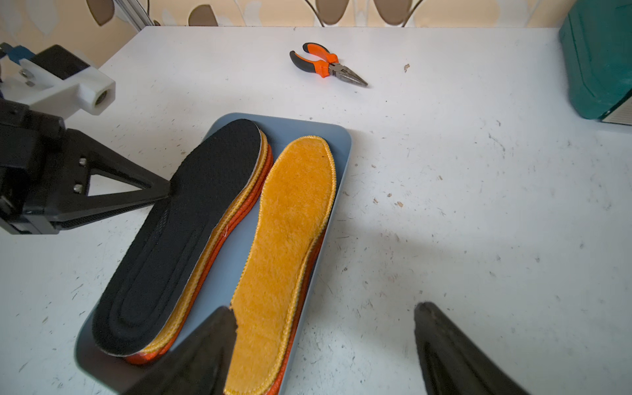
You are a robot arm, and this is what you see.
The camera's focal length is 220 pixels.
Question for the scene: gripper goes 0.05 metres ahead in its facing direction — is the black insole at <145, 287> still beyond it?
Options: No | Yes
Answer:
Yes
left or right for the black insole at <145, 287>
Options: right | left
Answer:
left
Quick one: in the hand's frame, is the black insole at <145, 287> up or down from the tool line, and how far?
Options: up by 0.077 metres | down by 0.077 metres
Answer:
down by 0.077 metres
